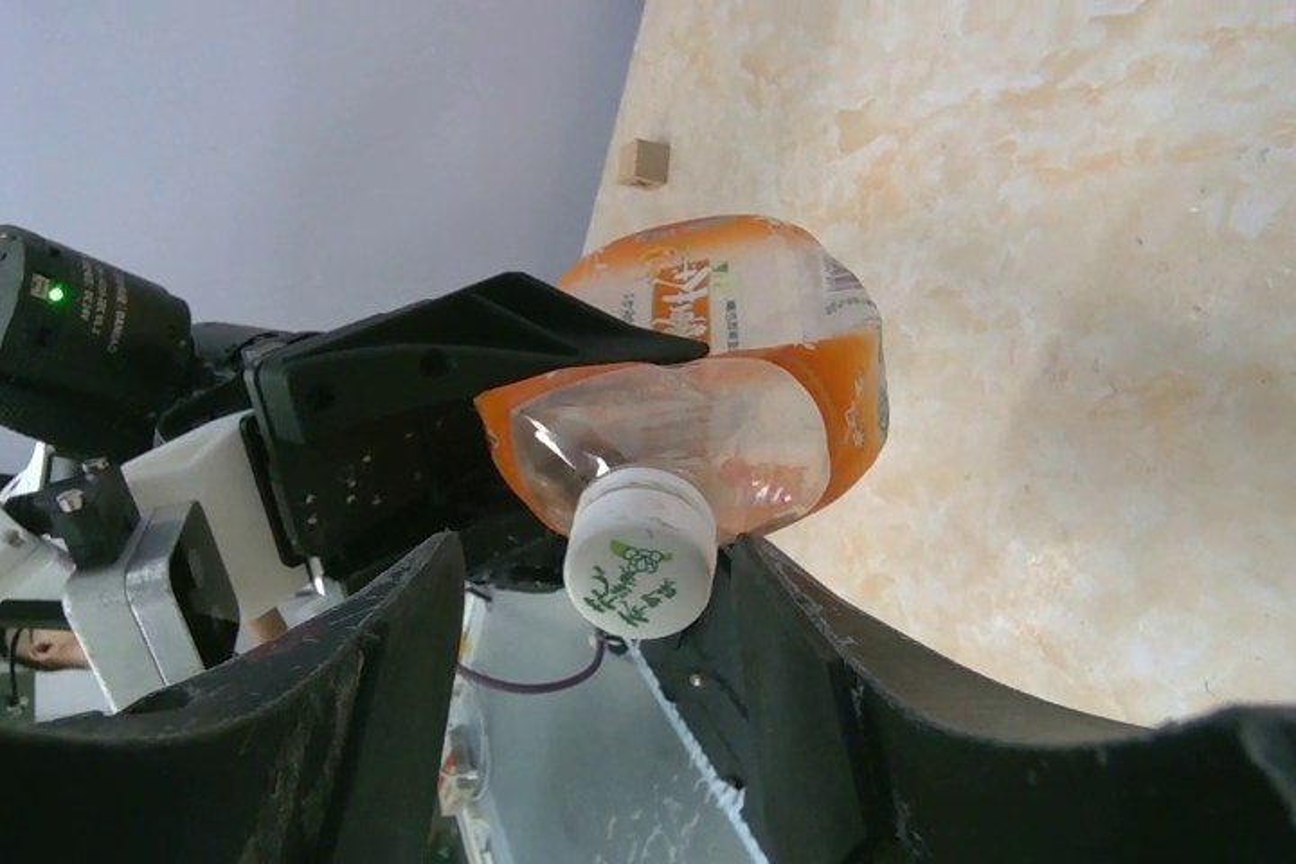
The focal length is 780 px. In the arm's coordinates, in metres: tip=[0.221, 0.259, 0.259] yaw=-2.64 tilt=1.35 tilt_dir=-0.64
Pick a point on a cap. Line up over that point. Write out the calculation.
Cap: pixel (639, 555)
Going straight down, the gripper lands at: (1236, 574)
Gap right in the image ≈ 0.004 m
Gap up in the image ≈ -0.002 m
Image right, in the arm's axes = (cos(yaw), sin(yaw)) = (cos(-2.64), sin(-2.64)) = (-0.877, -0.481)
Image up, in the arm's axes = (-sin(yaw), cos(yaw)) = (0.481, -0.877)
Move = gap right × image right + gap up × image up = 0.004 × (-0.877, -0.481) + (-0.002) × (0.481, -0.877) = (-0.004, 0.000) m
Goal = tip + move = (0.221, 0.259) + (-0.004, 0.000) = (0.217, 0.259) m
Distance to move = √((-0.004)² + 0.000²) = 0.004 m
Lined up to begin with (within 0.02 m)? 0.004 < 0.02, so yes
